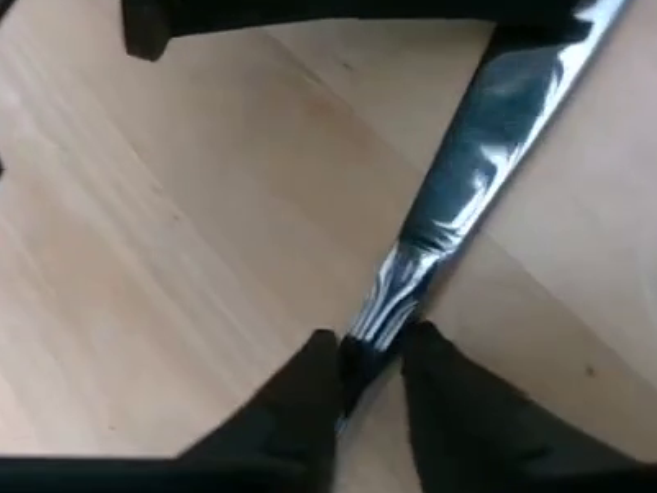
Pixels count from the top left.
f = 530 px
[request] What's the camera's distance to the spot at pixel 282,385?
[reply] 7.6 cm
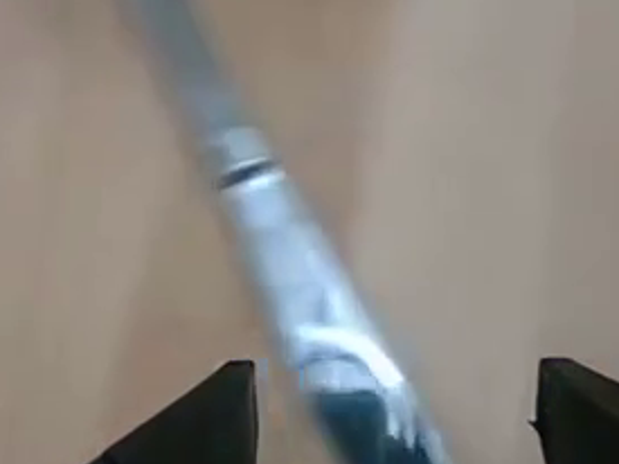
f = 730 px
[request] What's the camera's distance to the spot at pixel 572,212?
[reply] 18.1 cm
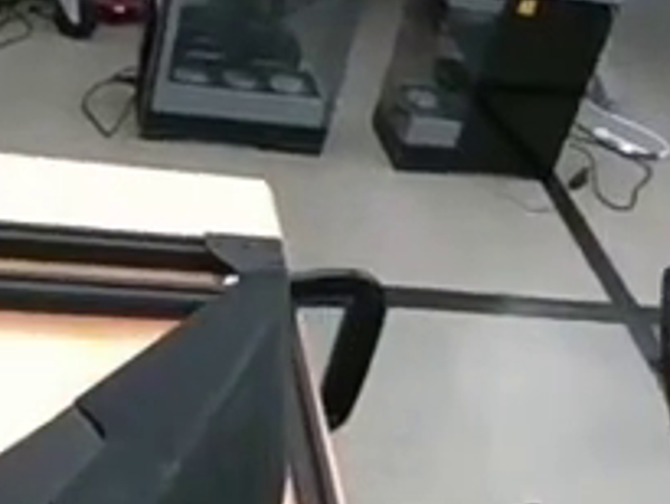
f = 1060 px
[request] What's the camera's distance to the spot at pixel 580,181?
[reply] 283.8 cm
